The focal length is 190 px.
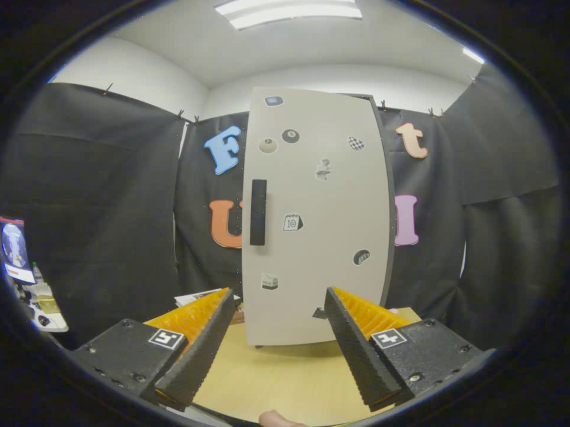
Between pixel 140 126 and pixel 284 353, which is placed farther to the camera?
pixel 140 126

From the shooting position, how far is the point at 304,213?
0.359 meters

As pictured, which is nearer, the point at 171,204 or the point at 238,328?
the point at 238,328

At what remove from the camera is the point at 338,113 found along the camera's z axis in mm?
380

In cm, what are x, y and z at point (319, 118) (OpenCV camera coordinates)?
(7.9, -24.2, 37.3)

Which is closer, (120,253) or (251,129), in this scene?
(251,129)

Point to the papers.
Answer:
[194, 297]

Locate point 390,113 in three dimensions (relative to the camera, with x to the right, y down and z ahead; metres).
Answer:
(0.719, -0.765, 0.953)

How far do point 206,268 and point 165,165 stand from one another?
0.804 meters

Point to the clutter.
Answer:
(35,296)

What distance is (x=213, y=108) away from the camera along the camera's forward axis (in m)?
1.888

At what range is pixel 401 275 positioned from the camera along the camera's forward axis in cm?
88.5

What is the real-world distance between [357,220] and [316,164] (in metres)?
0.153

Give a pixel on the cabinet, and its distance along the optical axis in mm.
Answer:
(314,216), 360 mm

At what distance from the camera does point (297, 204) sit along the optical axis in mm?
358

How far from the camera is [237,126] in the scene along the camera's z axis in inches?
44.08

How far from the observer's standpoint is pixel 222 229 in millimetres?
1040

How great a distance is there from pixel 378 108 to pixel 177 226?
161.4cm

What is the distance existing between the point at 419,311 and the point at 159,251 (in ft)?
5.574

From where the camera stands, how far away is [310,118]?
37.1 centimetres
